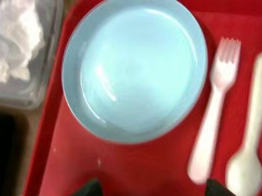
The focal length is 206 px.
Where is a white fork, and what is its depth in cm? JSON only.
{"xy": [212, 126], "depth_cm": 22.2}
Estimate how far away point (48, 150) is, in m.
0.288
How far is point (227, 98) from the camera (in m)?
0.226
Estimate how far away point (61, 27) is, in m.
0.300
